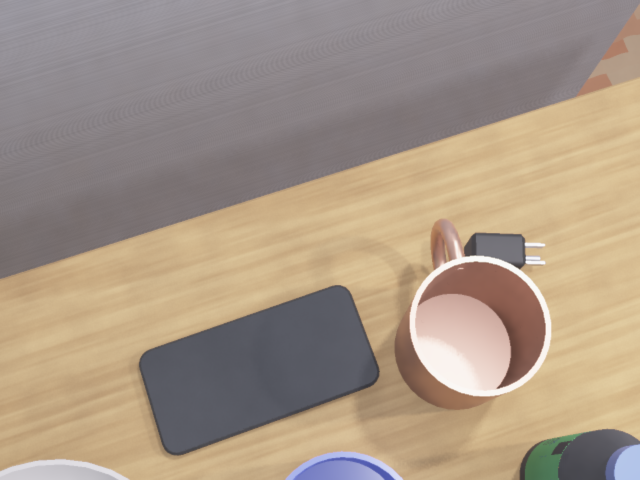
The scene depth at the mug at (470, 328) is 583 millimetres.
The distance between the lens and the plug at (503, 248) is 568 millimetres.
The phone at (257, 369) is at a depth of 570 millimetres.
